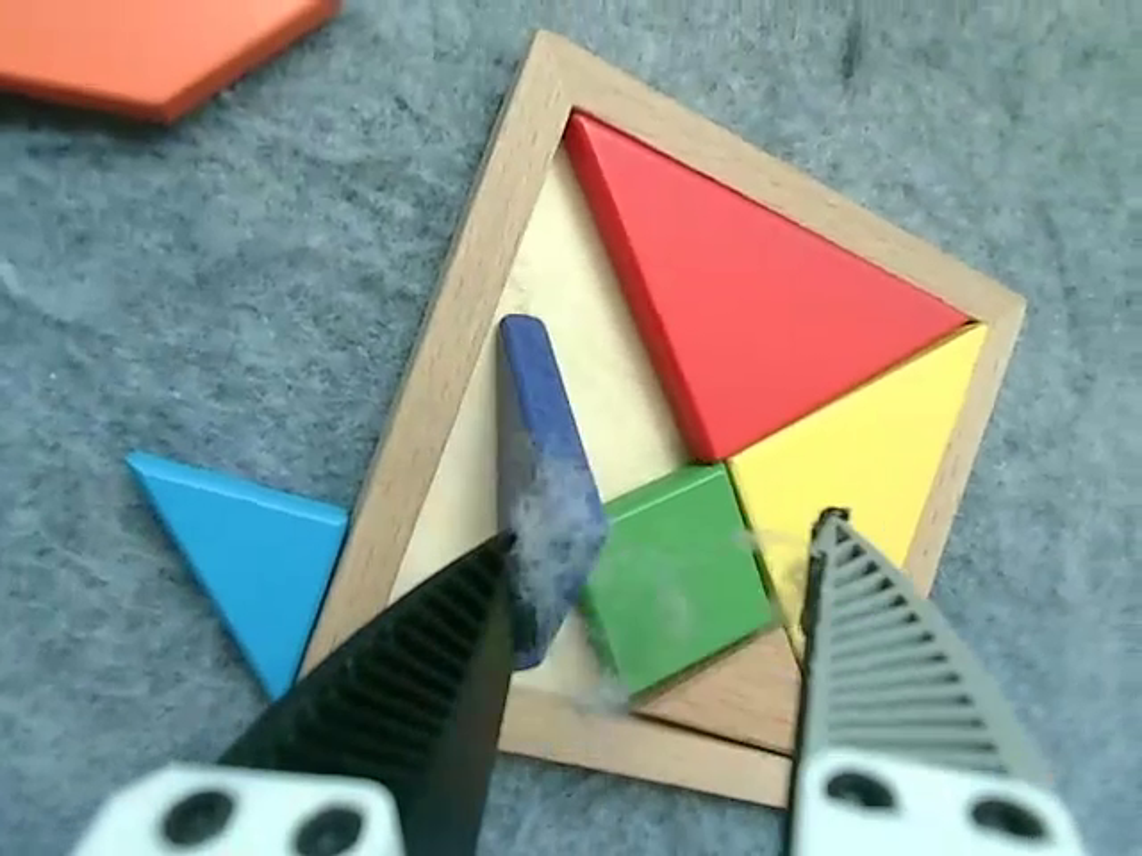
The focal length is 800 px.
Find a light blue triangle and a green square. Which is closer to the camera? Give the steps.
Light blue triangle: pixel (248, 544), depth ≈ 13.0 cm
Green square: pixel (677, 571), depth ≈ 15.6 cm
Compare the depths: 13.0 < 15.6
Closer to the camera: light blue triangle
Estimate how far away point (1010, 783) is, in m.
0.074
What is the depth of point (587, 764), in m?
0.153
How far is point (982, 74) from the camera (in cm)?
19.2
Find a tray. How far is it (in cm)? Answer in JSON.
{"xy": [455, 295], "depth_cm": 14.0}
